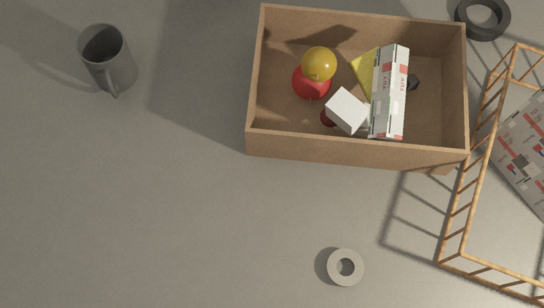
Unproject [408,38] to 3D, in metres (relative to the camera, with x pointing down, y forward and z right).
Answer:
(-0.225, 1.011, 0.267)

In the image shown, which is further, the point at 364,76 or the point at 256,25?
the point at 256,25

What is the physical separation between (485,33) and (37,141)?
917 mm

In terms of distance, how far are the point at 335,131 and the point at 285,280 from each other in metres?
0.299

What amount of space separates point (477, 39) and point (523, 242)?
42.4cm

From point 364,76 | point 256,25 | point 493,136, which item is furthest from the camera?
point 256,25

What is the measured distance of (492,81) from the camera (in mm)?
1056

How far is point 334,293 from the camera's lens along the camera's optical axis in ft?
2.969

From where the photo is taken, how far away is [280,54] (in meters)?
1.062

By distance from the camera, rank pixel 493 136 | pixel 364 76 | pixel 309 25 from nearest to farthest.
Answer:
pixel 493 136 < pixel 364 76 < pixel 309 25

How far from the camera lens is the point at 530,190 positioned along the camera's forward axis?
0.940 m

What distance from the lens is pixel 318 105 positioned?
102.5cm

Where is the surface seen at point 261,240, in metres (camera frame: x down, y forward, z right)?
(0.155, 0.934, -0.019)

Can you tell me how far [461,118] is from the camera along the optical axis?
90.8 cm

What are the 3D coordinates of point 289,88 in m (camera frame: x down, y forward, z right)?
(-0.131, 1.036, 0.035)

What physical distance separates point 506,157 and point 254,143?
1.513 ft

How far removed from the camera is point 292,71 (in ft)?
3.442

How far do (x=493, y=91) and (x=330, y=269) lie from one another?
1.632 ft

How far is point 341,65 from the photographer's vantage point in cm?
105.6

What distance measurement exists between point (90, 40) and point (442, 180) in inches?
28.11

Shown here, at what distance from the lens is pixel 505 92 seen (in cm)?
91.4

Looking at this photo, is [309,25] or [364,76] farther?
[309,25]

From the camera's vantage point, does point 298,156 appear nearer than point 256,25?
Yes
